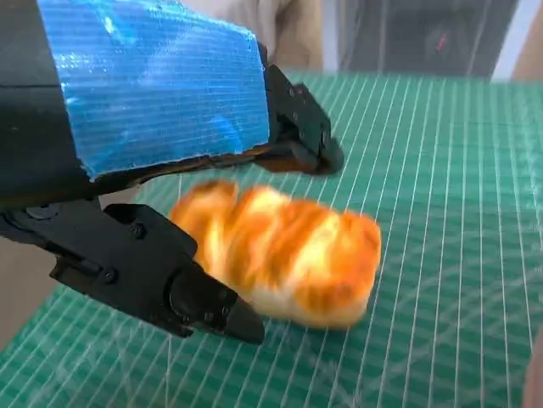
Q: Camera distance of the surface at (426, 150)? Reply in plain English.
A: That's 239 mm.
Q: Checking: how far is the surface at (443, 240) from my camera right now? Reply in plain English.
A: Depth: 188 mm.
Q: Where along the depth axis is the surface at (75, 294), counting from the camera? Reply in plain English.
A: Around 201 mm.
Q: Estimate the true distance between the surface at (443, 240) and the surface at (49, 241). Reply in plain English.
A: They're about 187 mm apart.
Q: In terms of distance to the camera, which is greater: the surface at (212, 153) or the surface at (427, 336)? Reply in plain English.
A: The surface at (427, 336) is the farther one.
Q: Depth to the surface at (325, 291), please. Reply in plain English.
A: I'd say 136 mm.
